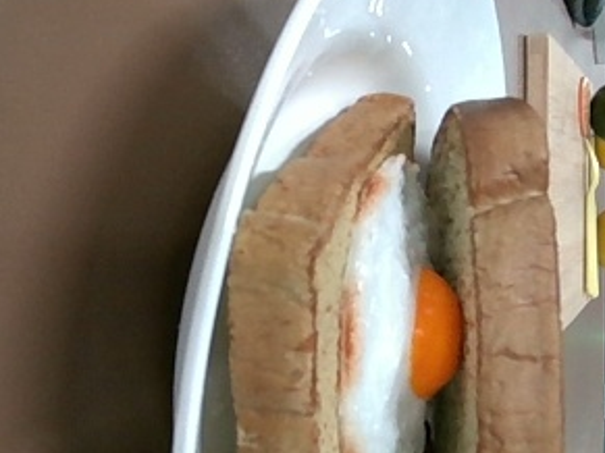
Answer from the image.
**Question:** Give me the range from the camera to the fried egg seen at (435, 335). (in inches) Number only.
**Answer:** 7.6

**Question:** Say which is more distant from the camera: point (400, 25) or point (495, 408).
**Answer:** point (400, 25)

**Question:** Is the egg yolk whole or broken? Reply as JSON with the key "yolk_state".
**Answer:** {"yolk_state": "whole"}

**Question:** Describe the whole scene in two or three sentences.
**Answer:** A white dish holds two pieces of brown-crusted bread with an egg between them, its white and bright orange yolk showing. Beside the dish is a wooden board with a yellow-handled utensil on it, and some dark and yellow objects are partly visible at the edge. A plain brown surface fills the other side of the view.

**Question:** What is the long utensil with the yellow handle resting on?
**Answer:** It is resting on a light wooden board.

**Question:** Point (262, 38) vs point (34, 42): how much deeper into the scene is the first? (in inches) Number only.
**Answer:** 3.3

